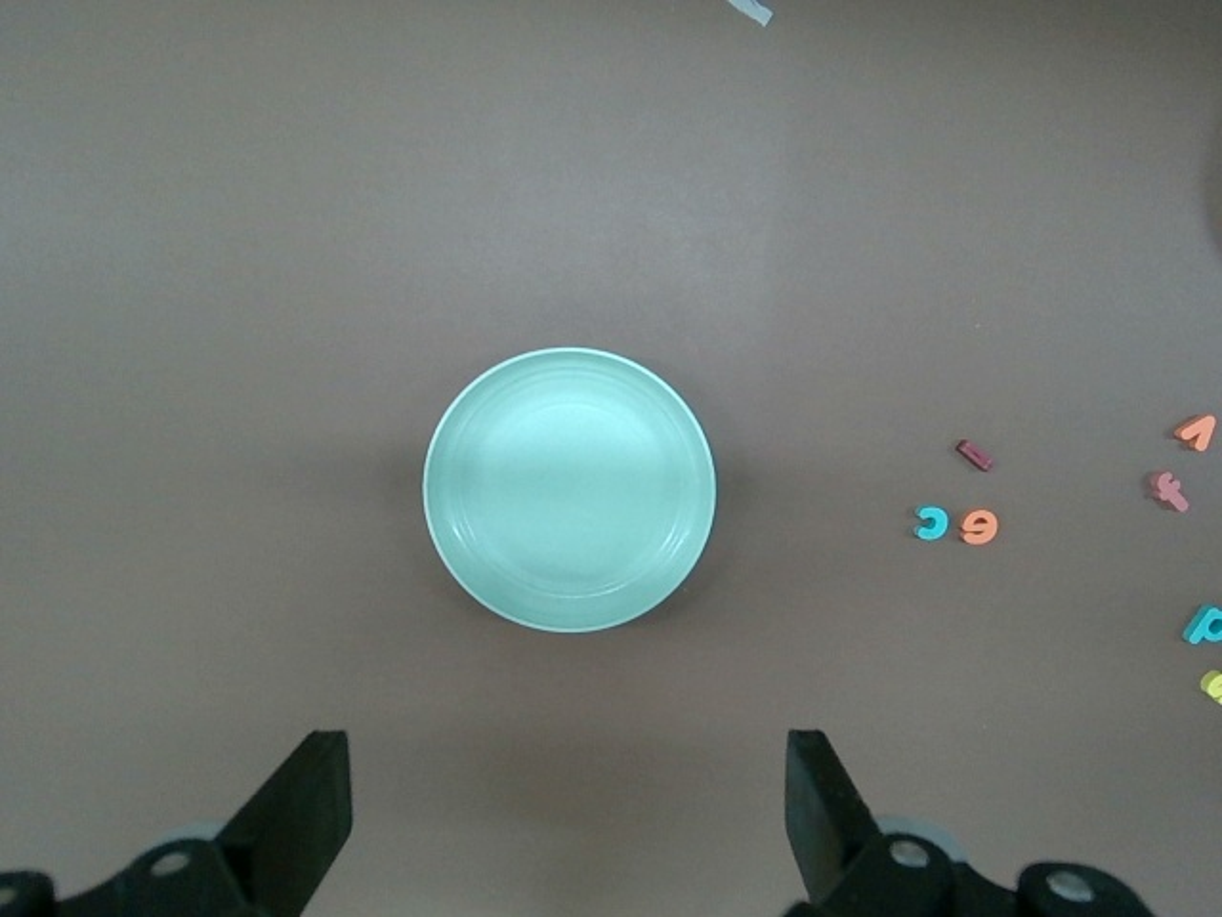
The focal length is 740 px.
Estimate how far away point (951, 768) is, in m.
0.57
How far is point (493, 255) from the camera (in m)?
0.50
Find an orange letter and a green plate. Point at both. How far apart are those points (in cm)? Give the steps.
Orange letter: at (978, 530), depth: about 52.9 cm
Green plate: at (569, 486), depth: about 52.3 cm
Difference in the image plane: about 29.5 cm
Depth difference = 52.9 - 52.3 = 0.6 cm
Total distance = sqrt(difference in the image plane^2 + depth difference^2) = sqrt(29.5^2 + 0.6^2) = 29.5 cm
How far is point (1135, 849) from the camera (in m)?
0.58
